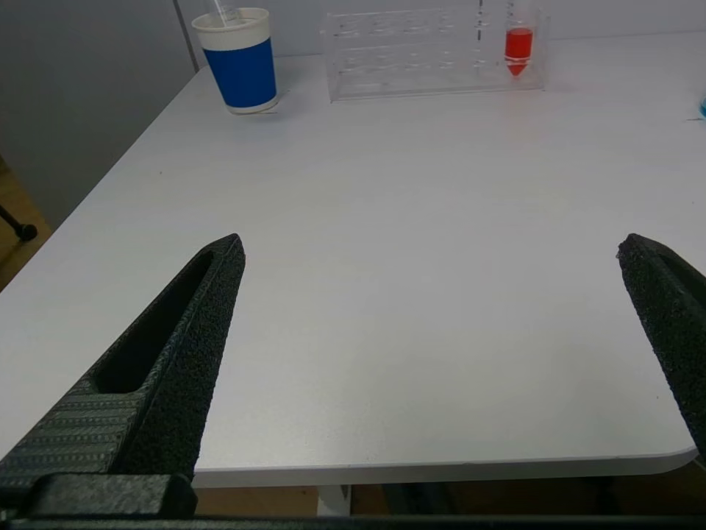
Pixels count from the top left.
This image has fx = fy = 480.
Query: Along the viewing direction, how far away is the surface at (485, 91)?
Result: 51.7 cm
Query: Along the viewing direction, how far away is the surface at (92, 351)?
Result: 29.4 cm
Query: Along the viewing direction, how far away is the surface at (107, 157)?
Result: 87.0 cm
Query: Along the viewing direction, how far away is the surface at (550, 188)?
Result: 36.1 cm
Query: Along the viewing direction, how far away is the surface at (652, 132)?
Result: 41.0 cm
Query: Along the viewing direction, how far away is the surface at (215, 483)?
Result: 23.0 cm
